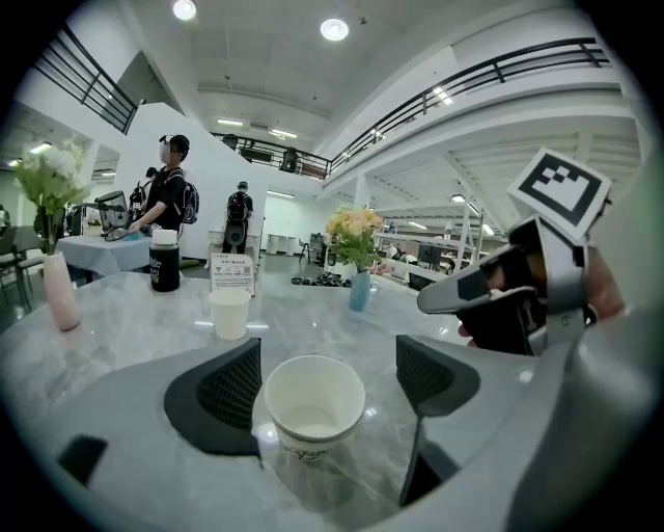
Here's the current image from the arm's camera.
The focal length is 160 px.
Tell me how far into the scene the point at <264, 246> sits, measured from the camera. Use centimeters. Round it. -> That's 491 cm.
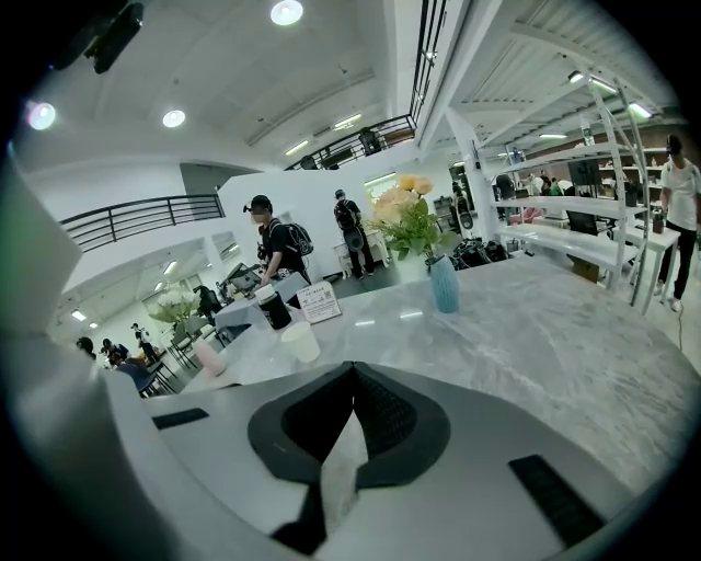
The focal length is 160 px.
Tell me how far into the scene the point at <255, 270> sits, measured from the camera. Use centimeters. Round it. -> That's 354 cm.
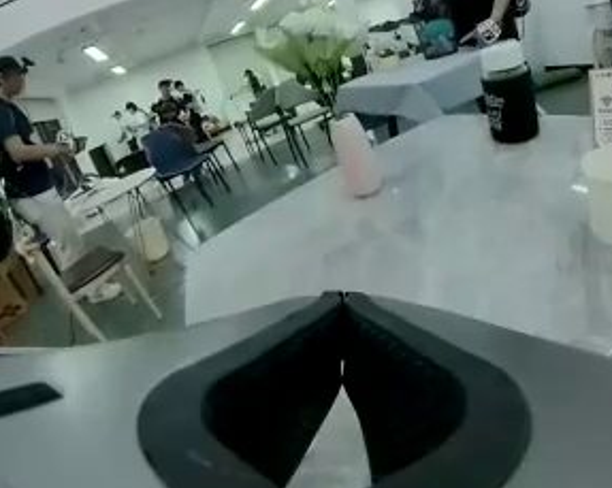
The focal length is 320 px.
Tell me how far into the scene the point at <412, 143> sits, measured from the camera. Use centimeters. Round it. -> That's 59 cm.
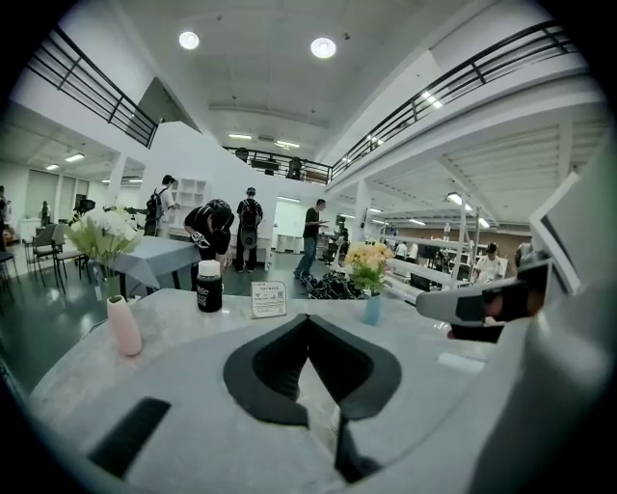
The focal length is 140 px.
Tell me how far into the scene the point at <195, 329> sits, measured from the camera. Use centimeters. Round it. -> That's 30 cm.
